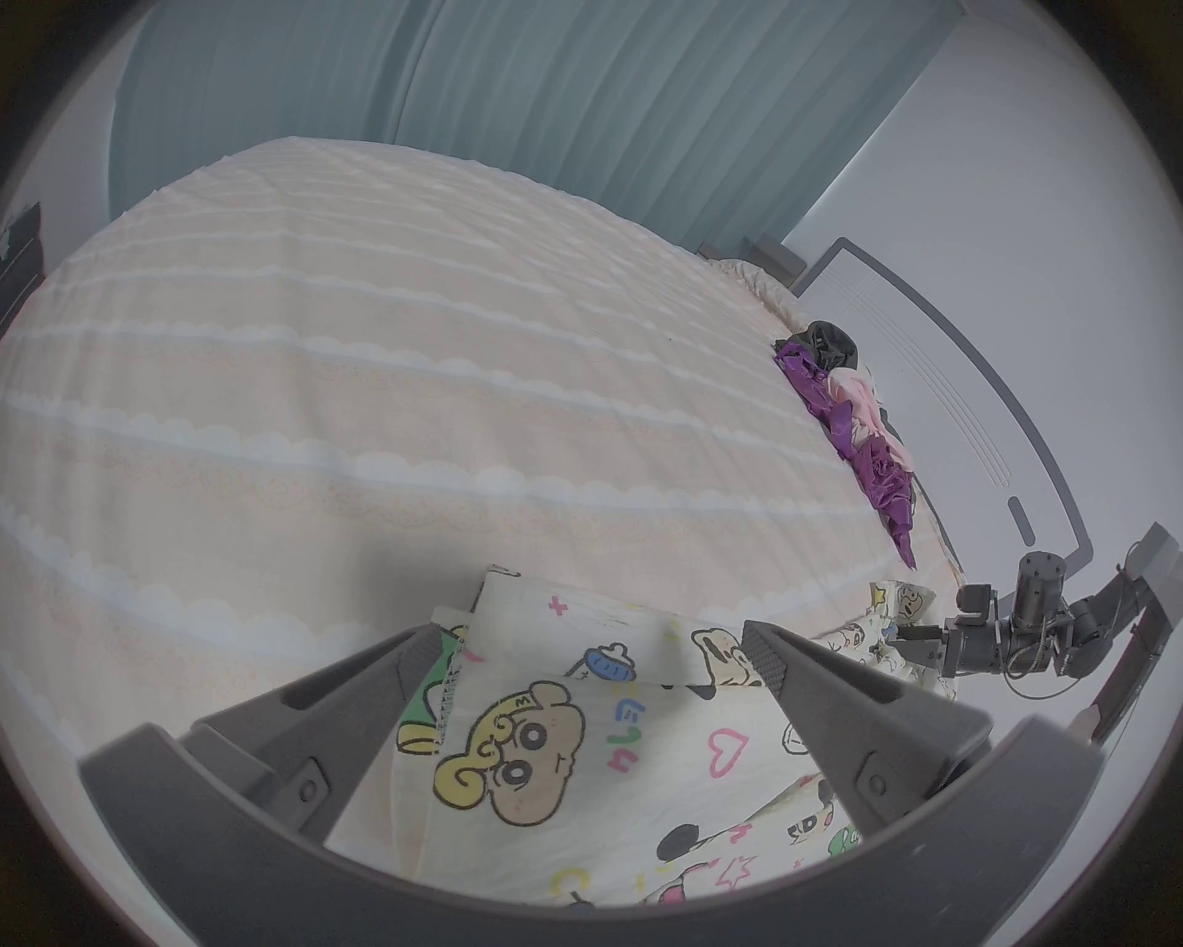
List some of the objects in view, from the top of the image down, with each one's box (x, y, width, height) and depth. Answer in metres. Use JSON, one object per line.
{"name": "black cloth", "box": [774, 321, 84, 51], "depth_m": 0.577}
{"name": "pink cloth", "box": [825, 367, 89, 105], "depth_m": 0.503}

